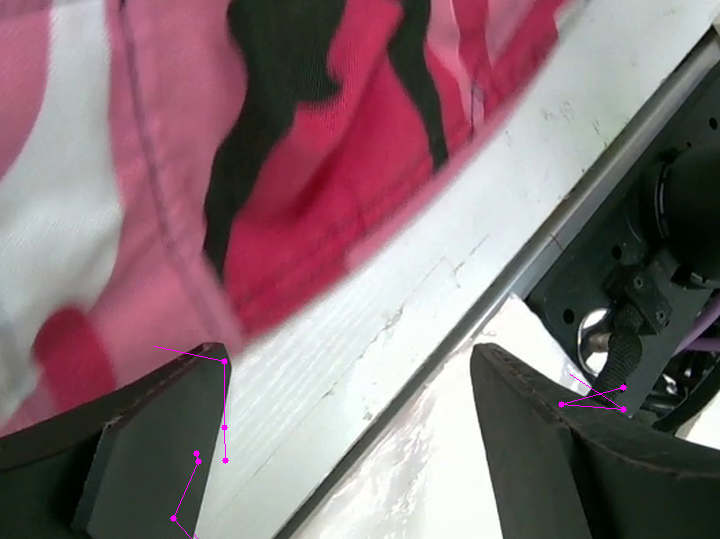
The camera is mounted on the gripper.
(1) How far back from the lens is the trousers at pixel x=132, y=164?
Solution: 16.1 cm.
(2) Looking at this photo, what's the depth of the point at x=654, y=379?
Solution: 22.8 cm.
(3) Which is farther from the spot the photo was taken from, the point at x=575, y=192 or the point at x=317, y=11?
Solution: The point at x=575, y=192.
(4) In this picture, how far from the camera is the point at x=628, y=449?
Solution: 7.2 cm.
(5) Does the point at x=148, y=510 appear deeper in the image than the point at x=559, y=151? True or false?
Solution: False.
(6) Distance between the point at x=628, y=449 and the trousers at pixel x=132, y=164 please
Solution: 14.9 cm.
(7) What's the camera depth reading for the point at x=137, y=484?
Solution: 9.2 cm.
